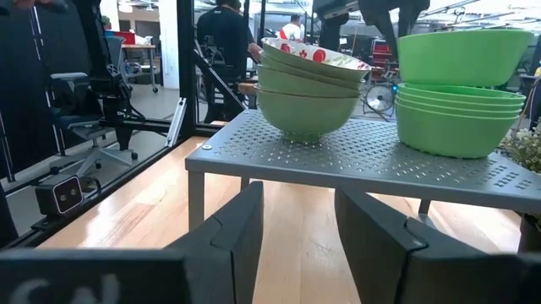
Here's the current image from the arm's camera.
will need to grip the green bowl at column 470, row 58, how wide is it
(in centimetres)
~5.3 cm.
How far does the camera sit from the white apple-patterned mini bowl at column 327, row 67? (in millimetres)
~264 mm.
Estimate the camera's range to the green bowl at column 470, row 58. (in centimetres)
~27.3 cm.
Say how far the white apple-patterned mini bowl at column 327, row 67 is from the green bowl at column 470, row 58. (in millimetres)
~146 mm.
